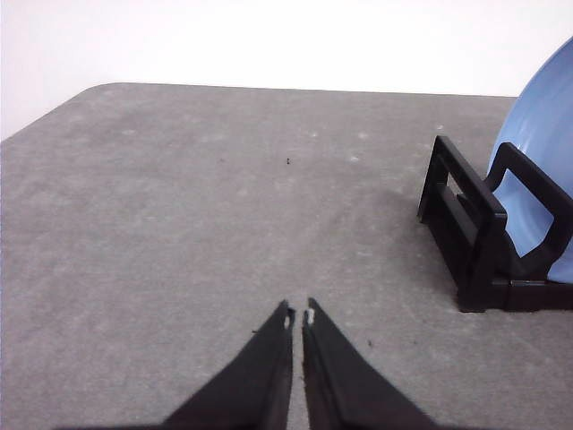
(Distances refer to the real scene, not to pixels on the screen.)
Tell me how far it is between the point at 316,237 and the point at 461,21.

19.2 in

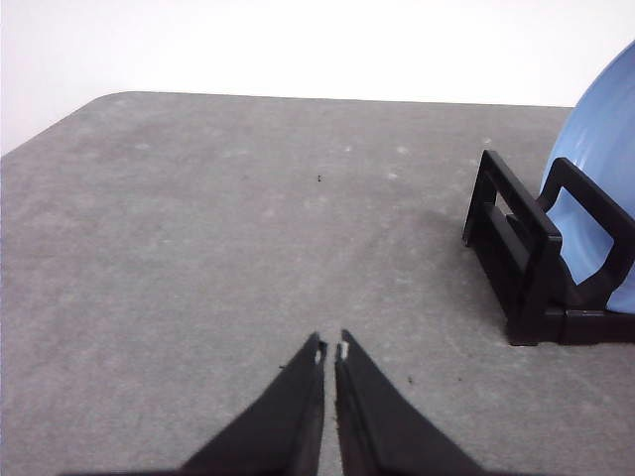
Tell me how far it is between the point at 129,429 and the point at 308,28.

22.9 in

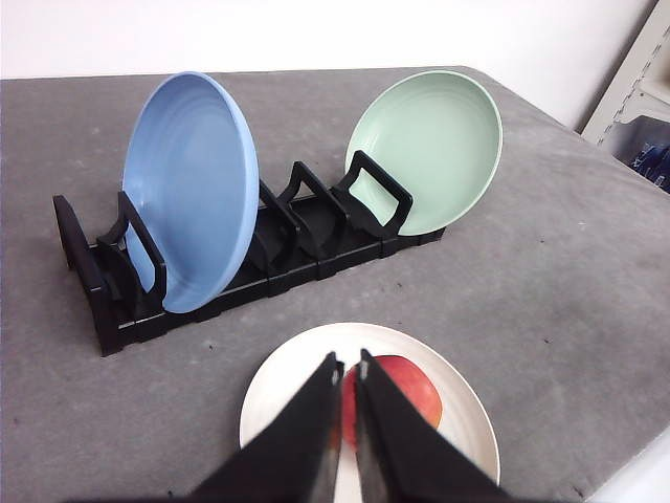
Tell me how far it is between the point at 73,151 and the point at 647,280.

29.8 in

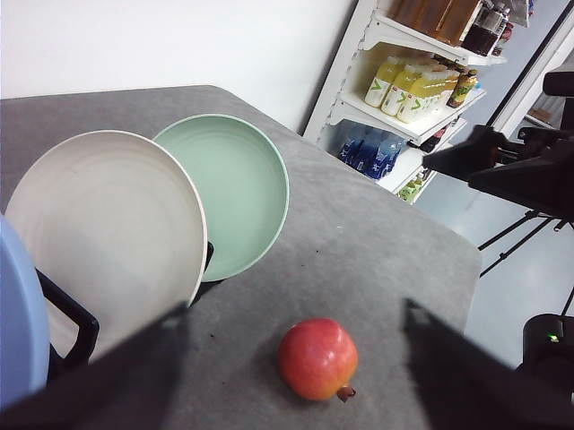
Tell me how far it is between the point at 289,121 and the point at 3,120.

44.8 in

